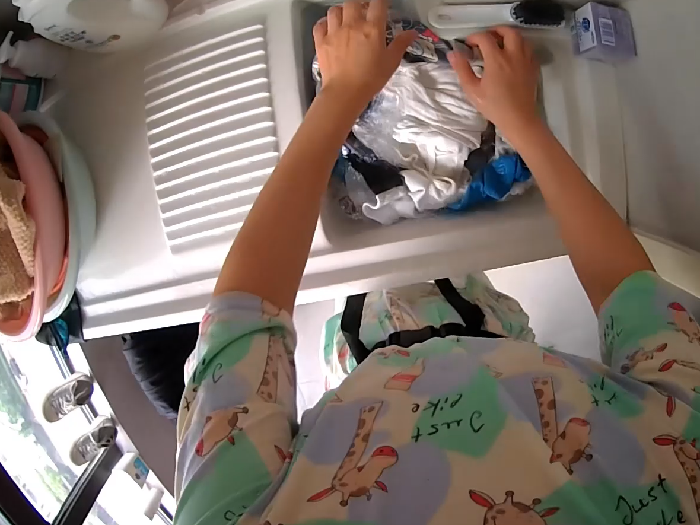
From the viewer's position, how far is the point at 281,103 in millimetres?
469

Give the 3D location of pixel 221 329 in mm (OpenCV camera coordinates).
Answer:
(-101, 50, 269)

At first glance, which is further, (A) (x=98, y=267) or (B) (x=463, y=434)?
(A) (x=98, y=267)

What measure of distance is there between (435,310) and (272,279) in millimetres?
236

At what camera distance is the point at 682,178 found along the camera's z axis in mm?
317

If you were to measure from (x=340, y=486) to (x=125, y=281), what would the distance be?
0.531 meters

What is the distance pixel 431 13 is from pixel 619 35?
252mm

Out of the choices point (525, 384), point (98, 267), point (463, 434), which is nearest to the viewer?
point (463, 434)

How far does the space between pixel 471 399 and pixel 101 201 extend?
0.617 m

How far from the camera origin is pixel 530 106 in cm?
36.1

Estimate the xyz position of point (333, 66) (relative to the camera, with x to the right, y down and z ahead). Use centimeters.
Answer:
(-2.6, -21.3, 35.9)

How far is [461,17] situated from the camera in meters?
0.381

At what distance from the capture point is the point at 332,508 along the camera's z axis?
0.173 metres

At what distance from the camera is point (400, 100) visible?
1.561ft

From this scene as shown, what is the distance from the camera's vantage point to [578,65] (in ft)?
1.298

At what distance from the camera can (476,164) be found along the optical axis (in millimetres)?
507

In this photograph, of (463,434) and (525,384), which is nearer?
(463,434)

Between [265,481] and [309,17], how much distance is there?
586 millimetres

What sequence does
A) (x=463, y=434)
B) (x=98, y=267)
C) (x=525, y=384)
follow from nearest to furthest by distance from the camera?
(x=463, y=434)
(x=525, y=384)
(x=98, y=267)

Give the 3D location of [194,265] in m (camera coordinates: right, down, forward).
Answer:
(-0.244, 0.003, 0.532)

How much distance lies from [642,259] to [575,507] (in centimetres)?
27.3

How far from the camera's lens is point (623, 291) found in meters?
0.267
